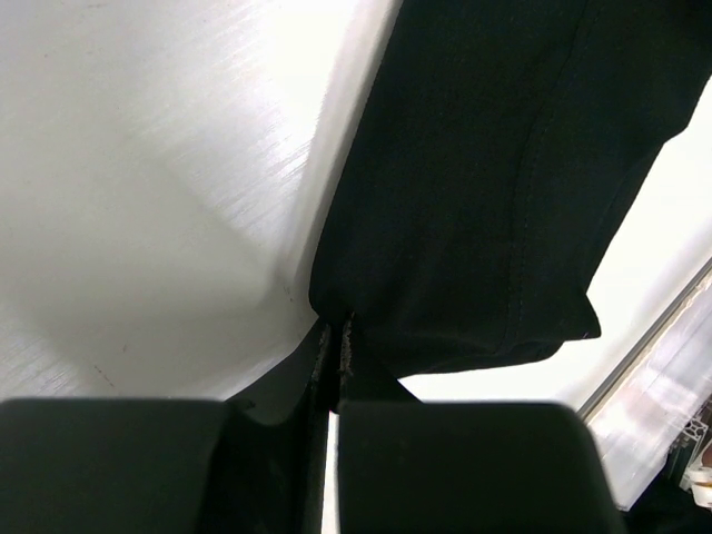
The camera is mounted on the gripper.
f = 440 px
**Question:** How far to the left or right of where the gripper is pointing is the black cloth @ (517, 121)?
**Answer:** Right: 0.063 m.

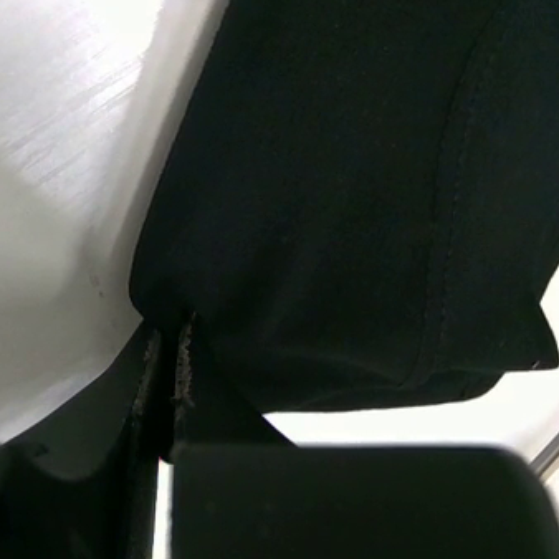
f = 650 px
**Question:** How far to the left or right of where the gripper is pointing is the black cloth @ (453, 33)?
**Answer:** Right: 0.067 m.

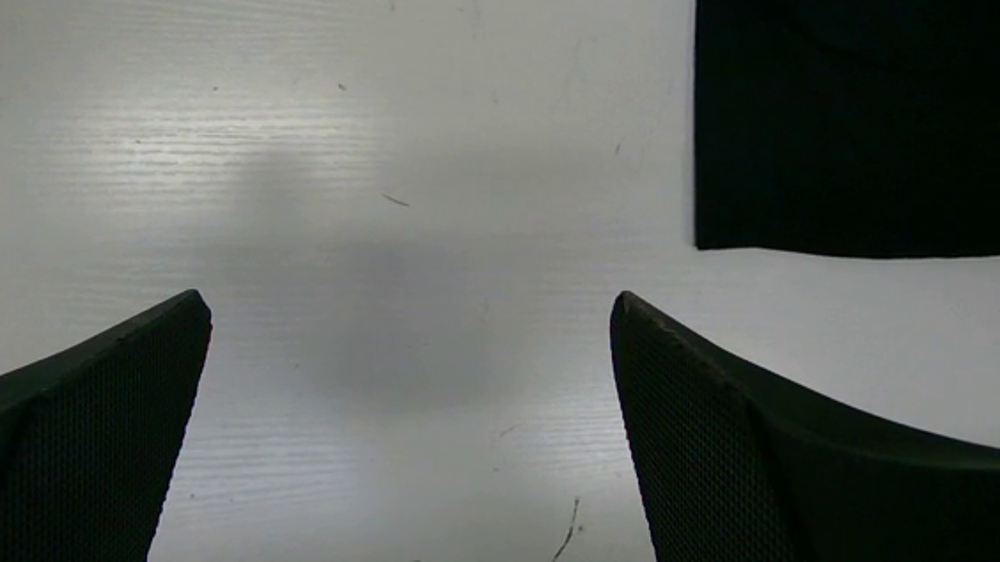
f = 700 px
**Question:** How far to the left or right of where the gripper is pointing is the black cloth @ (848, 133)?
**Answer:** Right: 0.229 m.

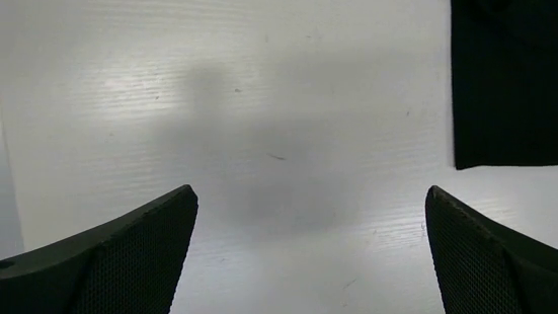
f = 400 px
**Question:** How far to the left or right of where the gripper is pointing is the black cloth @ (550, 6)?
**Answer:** Right: 0.206 m.

